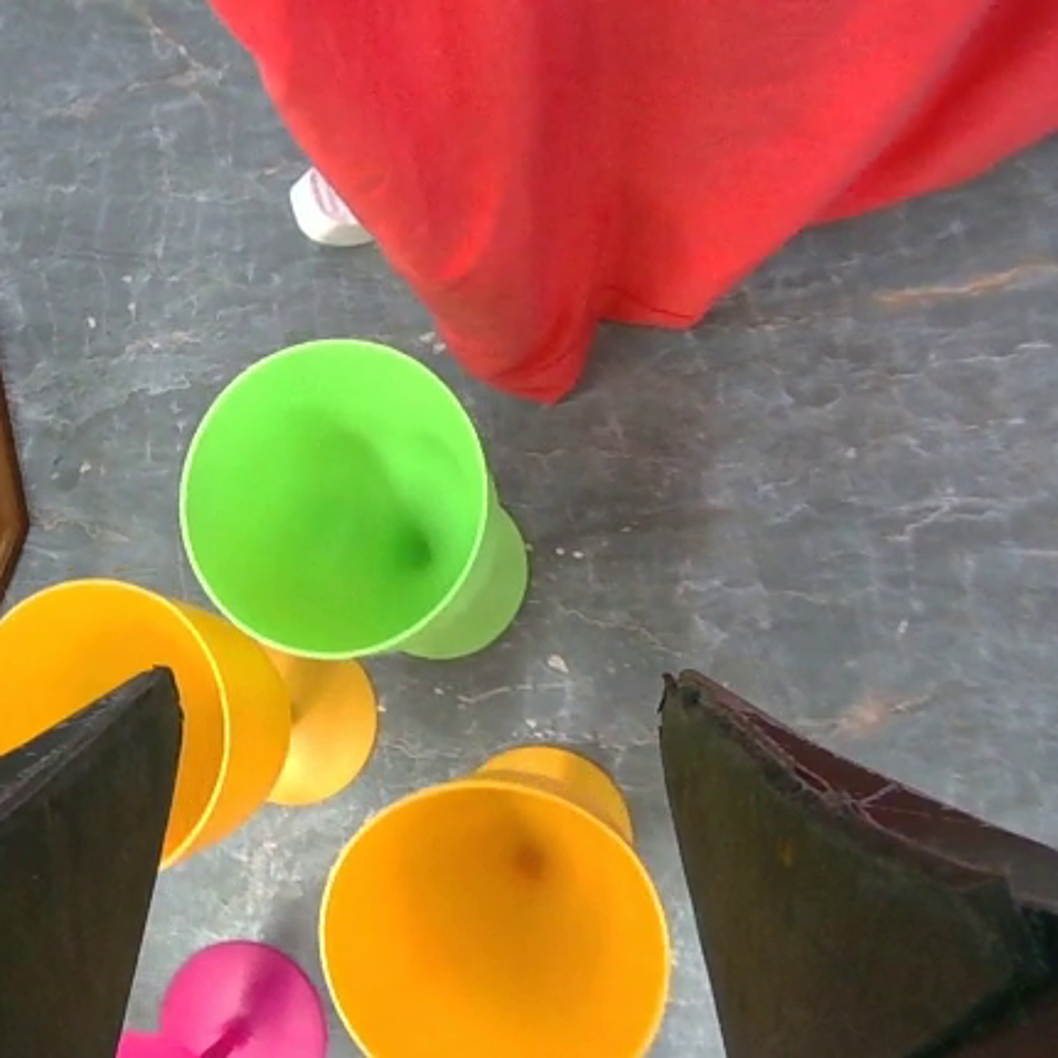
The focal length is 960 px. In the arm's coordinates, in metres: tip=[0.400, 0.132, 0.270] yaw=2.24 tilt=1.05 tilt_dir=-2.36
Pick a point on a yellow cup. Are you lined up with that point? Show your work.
Yellow cup: at (490, 921)
Spot straight below the gripper: (535, 722)
Error right in the image ~ -0.009 m
Error up in the image ~ -0.065 m
Image right, in the arm's axes = (cos(yaw), sin(yaw)) = (cos(2.24), sin(2.24)) = (-0.620, 0.784)
Image up, in the arm's axes = (-sin(yaw), cos(yaw)) = (-0.784, -0.620)
Move = error right * image right + error up * image up = -0.009 * (-0.620, 0.784) + (-0.065) * (-0.784, -0.620) = (0.057, 0.033) m
New position = tip + move = (0.400, 0.132) + (0.057, 0.033) = (0.457, 0.165) m
Length of the move = sqrt(0.057**2 + 0.033**2) = 0.066 m
Lined up (within 0.02 m)? 0.066 >= 0.02, so no
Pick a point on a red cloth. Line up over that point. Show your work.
Red cloth: at (562, 166)
Spot straight below the gripper: (535, 722)
Error right in the image ~ 0.021 m
Error up in the image ~ 0.151 m
Image right, in the arm's axes = (cos(yaw), sin(yaw)) = (cos(2.24), sin(2.24)) = (-0.620, 0.784)
Image up, in the arm's axes = (-sin(yaw), cos(yaw)) = (-0.784, -0.620)
Move = error right * image right + error up * image up = 0.021 * (-0.620, 0.784) + 0.151 * (-0.784, -0.620) = (-0.131, -0.077) m
New position = tip + move = (0.400, 0.132) + (-0.131, -0.077) = (0.269, 0.055) m
Length of the move = sqrt((-0.131)**2 + (-0.077)**2) = 0.152 m
Lined up to begin with (within 0.02 m)? 0.152 >= 0.02, so no
